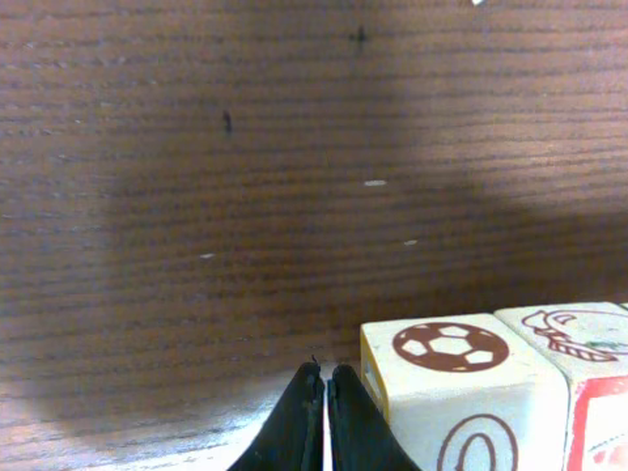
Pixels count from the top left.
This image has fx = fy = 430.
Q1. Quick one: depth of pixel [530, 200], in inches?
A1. 4.5 in

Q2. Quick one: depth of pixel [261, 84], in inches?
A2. 3.9 in

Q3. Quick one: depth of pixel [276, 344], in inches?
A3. 4.1 in

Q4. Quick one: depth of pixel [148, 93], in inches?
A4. 3.8 in

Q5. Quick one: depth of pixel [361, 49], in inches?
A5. 4.0 in

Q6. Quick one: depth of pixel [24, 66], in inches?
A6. 3.6 in

